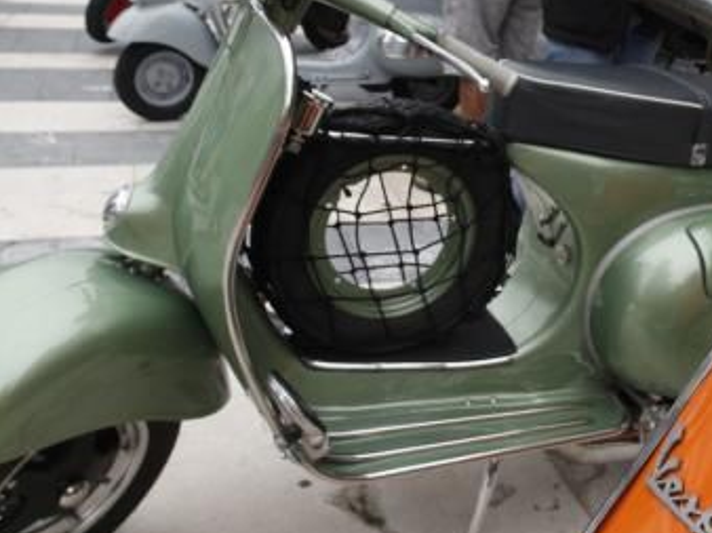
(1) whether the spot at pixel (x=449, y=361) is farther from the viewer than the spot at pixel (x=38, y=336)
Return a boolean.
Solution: true
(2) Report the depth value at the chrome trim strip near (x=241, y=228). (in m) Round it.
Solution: 1.5 meters
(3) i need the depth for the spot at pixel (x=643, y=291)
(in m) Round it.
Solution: 1.7 meters
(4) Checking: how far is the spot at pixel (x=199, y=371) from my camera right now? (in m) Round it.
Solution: 1.5 meters
